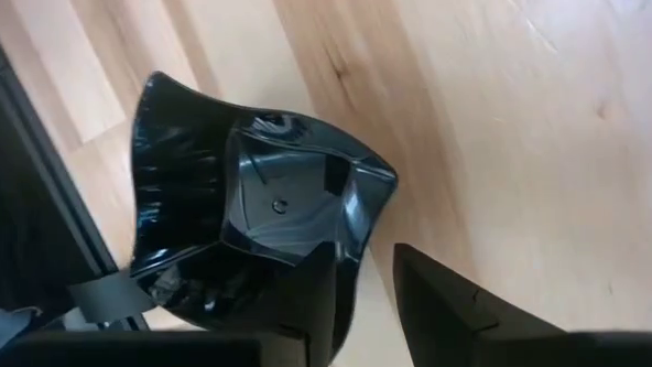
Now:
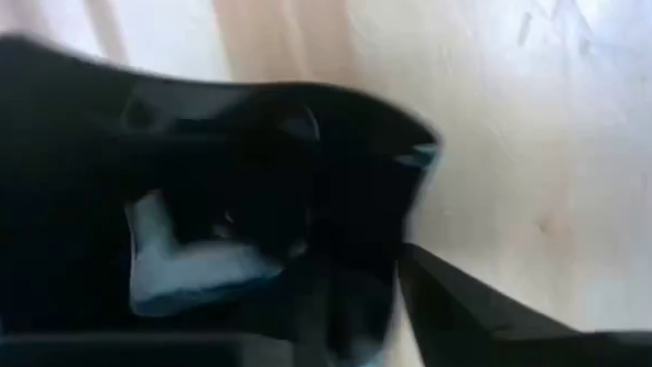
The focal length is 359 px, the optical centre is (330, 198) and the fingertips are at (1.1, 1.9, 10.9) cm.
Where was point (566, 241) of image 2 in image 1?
[629, 124]
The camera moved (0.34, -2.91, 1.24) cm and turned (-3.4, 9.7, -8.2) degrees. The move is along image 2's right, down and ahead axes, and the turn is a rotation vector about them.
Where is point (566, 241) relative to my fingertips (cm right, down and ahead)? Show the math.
Match in image 1: (629, 124)
Lens distortion: small
Without the rotation = (629, 124) rotated by (3.4, -9.7, 8.2) degrees = (548, 146)
Shift in y = 146 - 241 = -95 px
Pixels from centre = 146 - 198 = -52 px
Depth = (focal length * move down - pixels from centre * move ahead) / shift = (359 * (-2.91) - (-52) * 1.24) / (-95) = (-1044.69 - (-64.48)) / (-95) = -980.21 / (-95) = 10.3 cm
Right of the camera = (x - centre x) * depth / focal length = (566 - 330) * 10.3 / 359 = 6.8 cm
Down from the camera = (y - centre y) * depth / focal length = (241 - 198) * 10.3 / 359 = 1.2 cm
From the fingertips = (right, down, depth) - fingertips = (6.8, 1.2, 10.3) - (1.1, 1.9, 10.9) = (5.7, -0.7, -0.6) cm
Is that point where the fingertips would close? no
